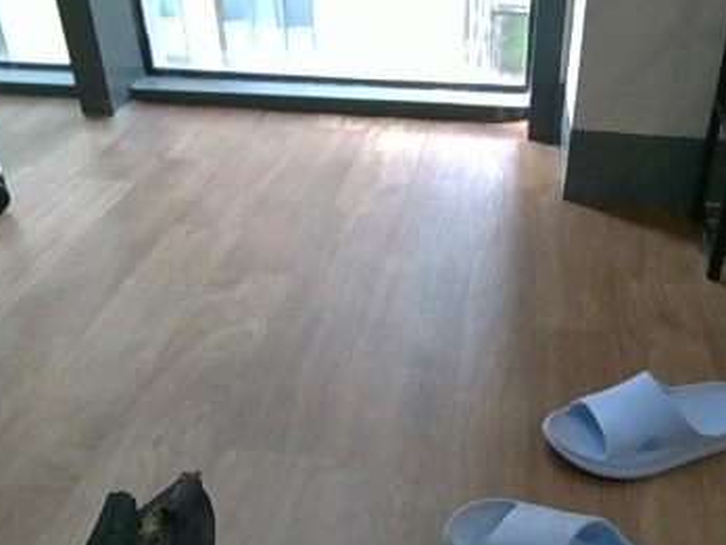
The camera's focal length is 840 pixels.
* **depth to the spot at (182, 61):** 1.89 m
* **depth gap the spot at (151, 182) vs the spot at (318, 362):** 0.51 m
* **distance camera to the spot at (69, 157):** 1.60 m
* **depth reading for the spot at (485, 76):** 1.74 m
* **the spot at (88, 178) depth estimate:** 1.51 m
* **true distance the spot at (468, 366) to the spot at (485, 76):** 0.96 m
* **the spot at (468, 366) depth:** 0.95 m
